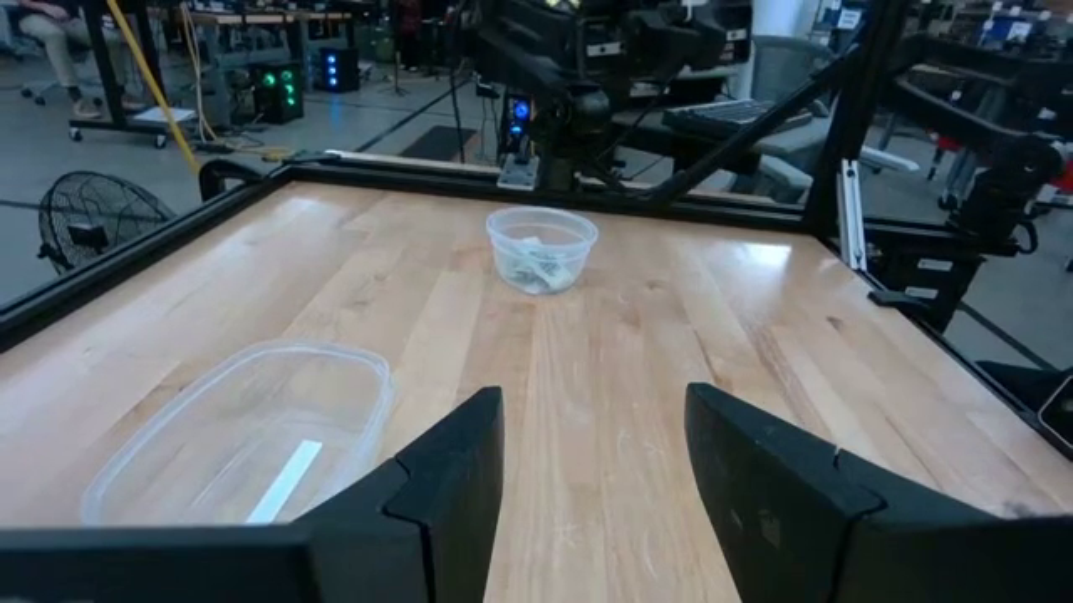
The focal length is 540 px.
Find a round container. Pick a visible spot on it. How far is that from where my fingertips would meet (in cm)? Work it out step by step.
Where the fingertips would meet: at (591, 402), depth ≈ 11.0 cm
Round container: at (533, 248), depth ≈ 49.1 cm
Ahead = object depth - fingertip depth = 49.1 - 11.0 = 38.1 cm
Right of the fingertips ≈ -1.7 cm
Down from the fingertips ≈ -7.2 cm
Total distance = √(ahead² + right² + down²) = √(38.1² + (-1.7)² + (-7.2)²) = 38.8 cm
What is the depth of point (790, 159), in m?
0.998
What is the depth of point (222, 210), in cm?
59.9
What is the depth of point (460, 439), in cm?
8.0
